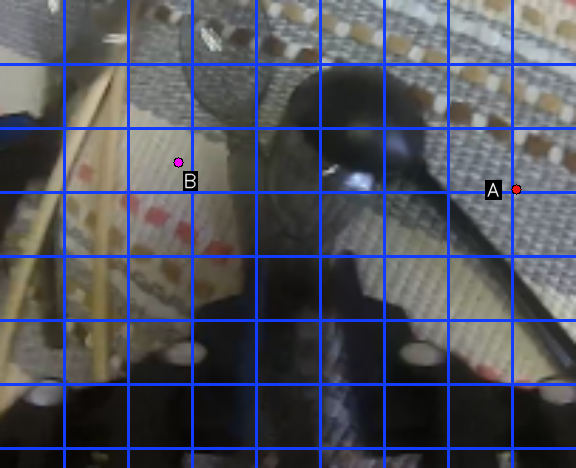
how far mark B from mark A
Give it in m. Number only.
0.109

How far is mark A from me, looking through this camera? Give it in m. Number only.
0.120

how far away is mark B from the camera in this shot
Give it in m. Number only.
0.150

